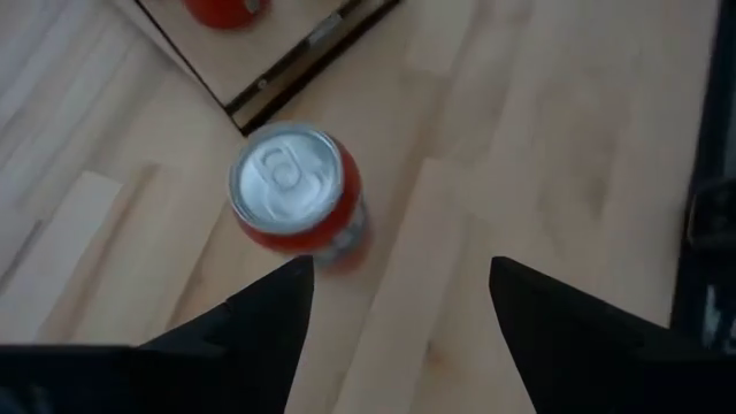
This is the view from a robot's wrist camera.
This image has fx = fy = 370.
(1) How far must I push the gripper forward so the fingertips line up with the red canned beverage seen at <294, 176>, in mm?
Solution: About 73 mm along the axis.
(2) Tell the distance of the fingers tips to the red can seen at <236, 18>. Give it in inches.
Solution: Approximately 10.1 in.
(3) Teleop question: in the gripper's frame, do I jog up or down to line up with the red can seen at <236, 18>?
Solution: Go up.
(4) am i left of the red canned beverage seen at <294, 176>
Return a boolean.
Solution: False
